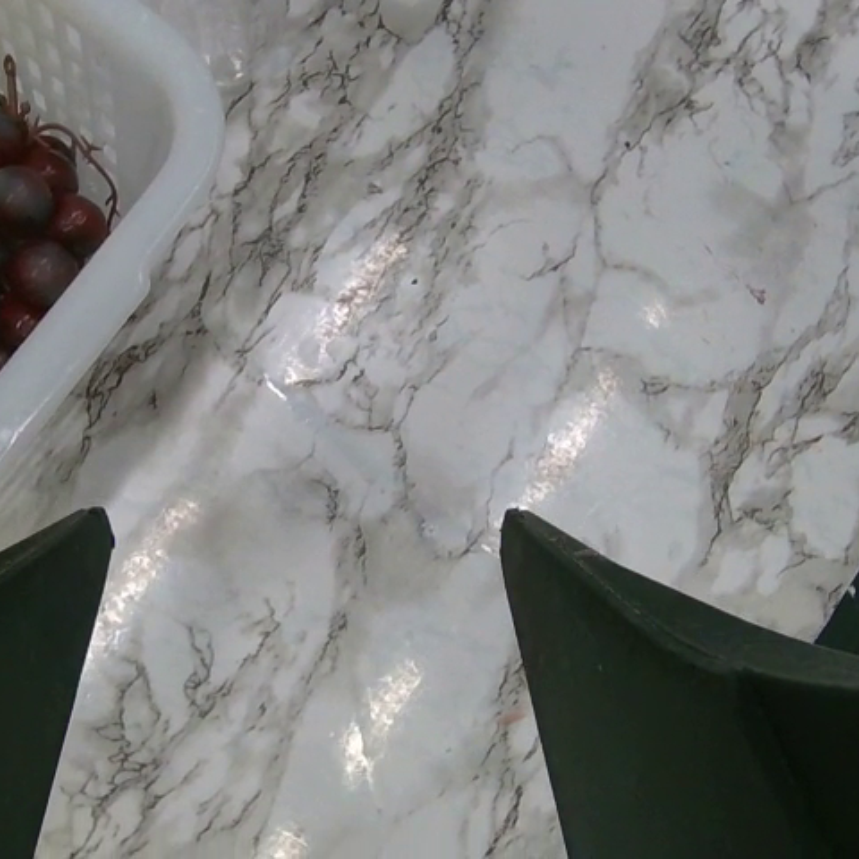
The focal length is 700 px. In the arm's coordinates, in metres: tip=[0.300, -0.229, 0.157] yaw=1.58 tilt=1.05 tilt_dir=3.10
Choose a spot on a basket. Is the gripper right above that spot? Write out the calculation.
Basket: at (106, 70)
Spot straight below the gripper: (287, 541)
Offset right in the picture ≈ -0.058 m
Offset up in the picture ≈ 0.138 m
Picture right, in the arm's axes = (cos(yaw), sin(yaw)) = (cos(1.58), sin(1.58)) = (-0.009, 1.000)
Picture up, in the arm's axes = (-sin(yaw), cos(yaw)) = (-1.000, -0.009)
Move = offset right × picture right + offset up × picture up = -0.058 × (-0.009, 1.000) + 0.138 × (-1.000, -0.009) = (-0.137, -0.059) m
Goal = tip + move = (0.300, -0.229) + (-0.137, -0.059) = (0.163, -0.288) m
Distance to move = √((-0.137)² + (-0.059)²) = 0.149 m
Lined up (within 0.02 m)? 0.149 ≥ 0.02, so no
